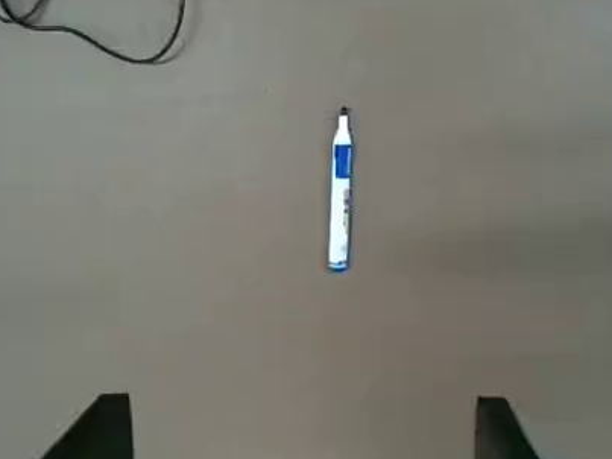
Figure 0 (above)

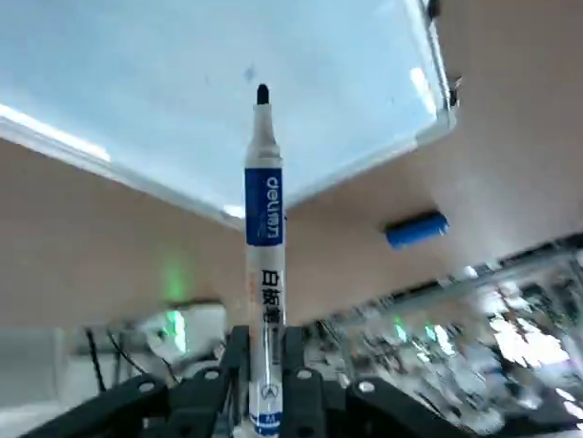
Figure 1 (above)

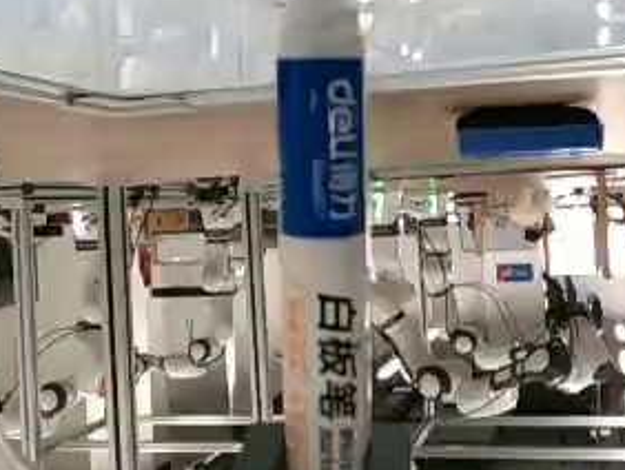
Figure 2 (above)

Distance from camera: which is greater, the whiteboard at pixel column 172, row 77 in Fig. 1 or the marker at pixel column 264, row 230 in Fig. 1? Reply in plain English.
The more distant is the whiteboard.

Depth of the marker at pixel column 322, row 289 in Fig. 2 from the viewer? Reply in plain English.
Close to 13.4 cm.

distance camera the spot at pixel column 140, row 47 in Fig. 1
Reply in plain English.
Roughly 23.6 cm from the viewpoint.

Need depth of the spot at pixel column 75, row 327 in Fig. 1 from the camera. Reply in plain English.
80.2 cm from the camera.

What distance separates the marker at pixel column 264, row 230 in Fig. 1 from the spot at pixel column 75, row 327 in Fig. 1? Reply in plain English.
approx 85.2 cm

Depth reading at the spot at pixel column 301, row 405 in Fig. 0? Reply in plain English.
It's 53.3 cm away.

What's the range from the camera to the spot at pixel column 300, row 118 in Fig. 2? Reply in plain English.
Depth: 12.9 cm.

